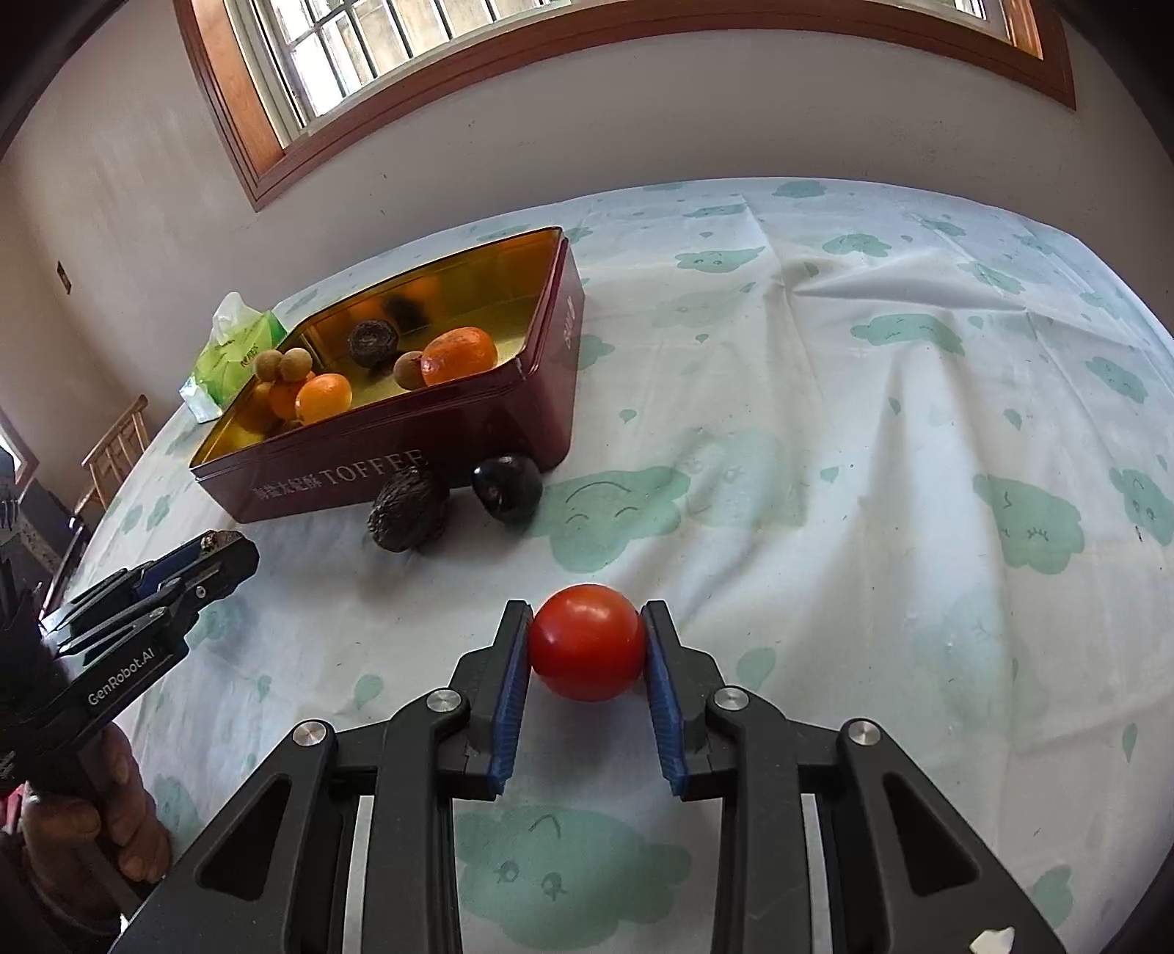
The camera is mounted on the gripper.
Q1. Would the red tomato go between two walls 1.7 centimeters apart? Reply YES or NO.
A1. NO

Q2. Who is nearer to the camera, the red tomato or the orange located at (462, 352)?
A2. The closer one is the red tomato.

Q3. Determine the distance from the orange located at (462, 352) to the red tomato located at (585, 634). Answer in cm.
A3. Roughly 16.7 centimeters in a straight line.

